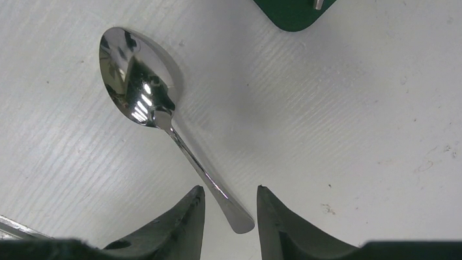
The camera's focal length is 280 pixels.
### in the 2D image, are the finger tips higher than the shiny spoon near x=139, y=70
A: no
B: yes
A

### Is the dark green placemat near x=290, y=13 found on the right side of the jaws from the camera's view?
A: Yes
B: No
A

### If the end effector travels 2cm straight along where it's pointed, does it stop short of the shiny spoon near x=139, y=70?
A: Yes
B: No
A

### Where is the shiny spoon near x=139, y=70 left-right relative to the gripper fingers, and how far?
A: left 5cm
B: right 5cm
A

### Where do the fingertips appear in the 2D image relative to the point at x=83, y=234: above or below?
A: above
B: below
A

